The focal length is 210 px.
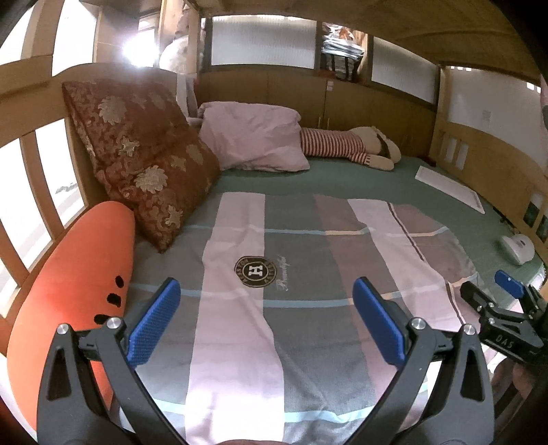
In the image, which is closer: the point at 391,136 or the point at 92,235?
the point at 92,235

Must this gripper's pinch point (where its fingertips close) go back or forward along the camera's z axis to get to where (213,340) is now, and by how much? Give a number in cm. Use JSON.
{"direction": "forward", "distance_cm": 13.9}

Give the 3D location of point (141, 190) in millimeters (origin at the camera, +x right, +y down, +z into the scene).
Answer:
(-268, -66, 397)

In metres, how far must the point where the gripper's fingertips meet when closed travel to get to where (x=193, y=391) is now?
0.221

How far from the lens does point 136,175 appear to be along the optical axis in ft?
1.295

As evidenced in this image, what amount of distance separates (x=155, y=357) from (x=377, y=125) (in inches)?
65.64

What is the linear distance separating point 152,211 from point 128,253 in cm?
12.0

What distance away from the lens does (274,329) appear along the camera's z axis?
0.961 ft

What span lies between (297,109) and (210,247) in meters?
1.145

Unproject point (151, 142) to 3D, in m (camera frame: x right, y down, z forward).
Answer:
(-0.272, -0.188, 0.427)

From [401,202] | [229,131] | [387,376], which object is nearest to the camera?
[387,376]

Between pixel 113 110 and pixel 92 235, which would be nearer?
pixel 92 235

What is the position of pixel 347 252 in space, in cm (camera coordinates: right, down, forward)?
(18.4, 7.0, 44.8)

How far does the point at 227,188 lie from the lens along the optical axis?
684mm

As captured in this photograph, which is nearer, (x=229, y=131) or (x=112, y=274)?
(x=112, y=274)

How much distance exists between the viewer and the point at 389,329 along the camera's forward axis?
0.061 m

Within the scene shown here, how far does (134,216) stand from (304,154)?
83.9 cm

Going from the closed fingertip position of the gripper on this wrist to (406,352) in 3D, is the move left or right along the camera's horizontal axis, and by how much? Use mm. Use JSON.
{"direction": "right", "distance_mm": 47}

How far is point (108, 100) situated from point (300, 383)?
61.7 cm

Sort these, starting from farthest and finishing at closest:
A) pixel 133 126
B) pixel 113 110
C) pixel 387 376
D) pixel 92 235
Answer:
pixel 133 126 > pixel 113 110 > pixel 92 235 > pixel 387 376

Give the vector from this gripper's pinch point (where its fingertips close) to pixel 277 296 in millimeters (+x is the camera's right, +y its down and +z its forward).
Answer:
(21, 96, 216)

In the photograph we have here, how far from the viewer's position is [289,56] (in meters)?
1.072

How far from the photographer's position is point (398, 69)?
103.1 cm

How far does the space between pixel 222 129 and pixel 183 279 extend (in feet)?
2.179

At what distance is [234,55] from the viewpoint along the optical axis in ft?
3.465

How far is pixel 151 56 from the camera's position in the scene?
1.015 metres

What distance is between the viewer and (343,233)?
0.505 meters
